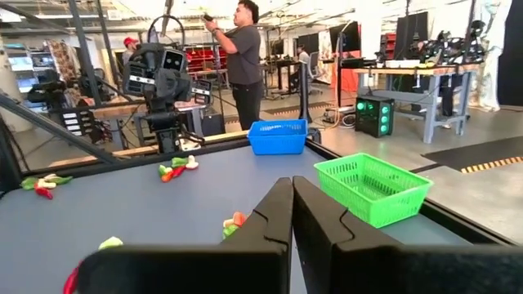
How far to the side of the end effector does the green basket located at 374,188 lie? The left/right gap between the gripper fingers and the green basket located at 374,188 measures 7.6 inches right.
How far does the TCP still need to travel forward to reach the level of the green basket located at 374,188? Looking down the gripper's axis, the fingertips are behind the green basket located at 374,188 by 12.8 inches.
